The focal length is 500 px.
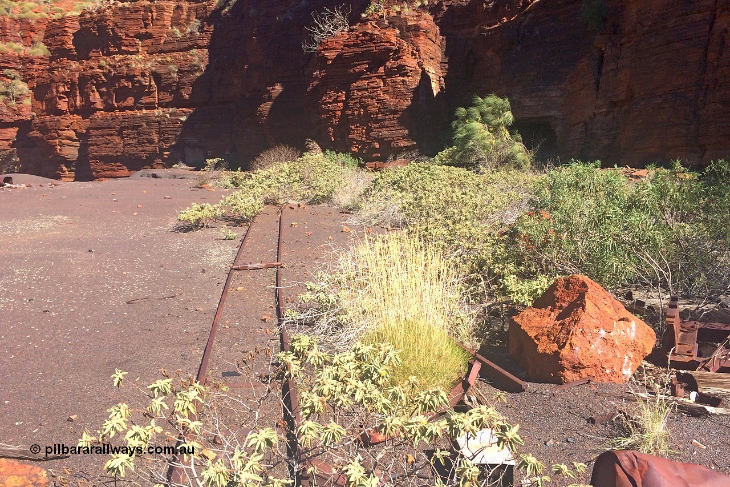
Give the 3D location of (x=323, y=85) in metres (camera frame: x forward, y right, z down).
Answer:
(19.19, -1.58, -6.03)

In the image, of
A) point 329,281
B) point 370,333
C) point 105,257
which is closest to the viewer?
point 370,333

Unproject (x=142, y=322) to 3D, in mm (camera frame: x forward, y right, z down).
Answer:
(5094, -2252, 804)

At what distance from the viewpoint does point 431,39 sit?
62.5 feet

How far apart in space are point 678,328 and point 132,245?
7.85m

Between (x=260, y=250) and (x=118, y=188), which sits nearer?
(x=260, y=250)

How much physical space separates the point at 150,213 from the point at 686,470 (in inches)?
456

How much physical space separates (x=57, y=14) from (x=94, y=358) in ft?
123

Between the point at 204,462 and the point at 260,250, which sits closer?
the point at 204,462

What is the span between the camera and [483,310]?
5219mm

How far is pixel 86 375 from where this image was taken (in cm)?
391

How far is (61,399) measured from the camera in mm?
3525

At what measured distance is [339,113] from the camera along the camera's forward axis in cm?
1900

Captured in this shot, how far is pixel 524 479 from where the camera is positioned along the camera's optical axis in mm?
2549

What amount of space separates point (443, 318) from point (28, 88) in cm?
3476

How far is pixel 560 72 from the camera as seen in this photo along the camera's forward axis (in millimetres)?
16516

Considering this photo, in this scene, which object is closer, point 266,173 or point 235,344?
point 235,344

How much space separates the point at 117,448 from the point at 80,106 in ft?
102

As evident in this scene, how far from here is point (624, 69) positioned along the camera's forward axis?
44.8 feet

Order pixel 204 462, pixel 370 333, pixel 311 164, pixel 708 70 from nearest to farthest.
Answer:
pixel 204 462, pixel 370 333, pixel 708 70, pixel 311 164

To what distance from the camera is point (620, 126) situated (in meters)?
13.9

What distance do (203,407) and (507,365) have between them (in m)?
2.51

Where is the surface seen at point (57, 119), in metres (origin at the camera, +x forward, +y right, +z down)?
(28.91, -17.70, -7.12)
